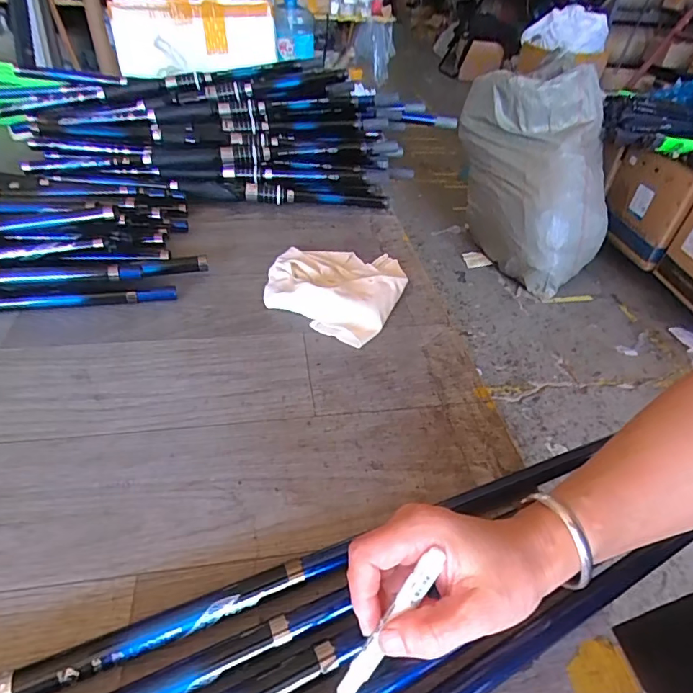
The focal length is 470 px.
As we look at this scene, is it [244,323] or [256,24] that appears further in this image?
[256,24]

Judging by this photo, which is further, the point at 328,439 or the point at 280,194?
the point at 280,194

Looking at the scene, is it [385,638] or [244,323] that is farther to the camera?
[244,323]

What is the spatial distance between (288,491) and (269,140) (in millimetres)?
593

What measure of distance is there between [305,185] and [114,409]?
473 millimetres

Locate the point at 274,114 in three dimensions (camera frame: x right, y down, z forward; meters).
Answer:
(-0.118, -0.383, 0.780)

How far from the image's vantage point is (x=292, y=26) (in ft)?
3.74

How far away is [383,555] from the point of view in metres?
0.26

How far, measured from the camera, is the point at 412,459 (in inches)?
16.28

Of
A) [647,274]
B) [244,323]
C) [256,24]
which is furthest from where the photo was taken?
[647,274]

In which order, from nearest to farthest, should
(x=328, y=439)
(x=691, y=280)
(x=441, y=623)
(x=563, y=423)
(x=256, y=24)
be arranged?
(x=441, y=623)
(x=328, y=439)
(x=256, y=24)
(x=563, y=423)
(x=691, y=280)

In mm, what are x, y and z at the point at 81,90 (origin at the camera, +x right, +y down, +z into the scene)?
(-438, -423, 780)

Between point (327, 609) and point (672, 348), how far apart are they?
1952 millimetres

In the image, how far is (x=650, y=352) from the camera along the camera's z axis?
1779 millimetres

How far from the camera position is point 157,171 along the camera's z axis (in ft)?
2.35

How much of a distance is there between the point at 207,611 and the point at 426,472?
0.20m

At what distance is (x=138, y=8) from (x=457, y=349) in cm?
86.8

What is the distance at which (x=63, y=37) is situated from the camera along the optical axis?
6.732ft

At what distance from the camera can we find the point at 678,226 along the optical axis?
6.127 feet

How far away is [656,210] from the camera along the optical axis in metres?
1.95

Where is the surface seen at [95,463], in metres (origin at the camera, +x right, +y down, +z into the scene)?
(-0.206, 0.096, 0.388)

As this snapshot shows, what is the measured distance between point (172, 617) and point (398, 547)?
0.15 meters

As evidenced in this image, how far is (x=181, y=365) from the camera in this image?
482 mm
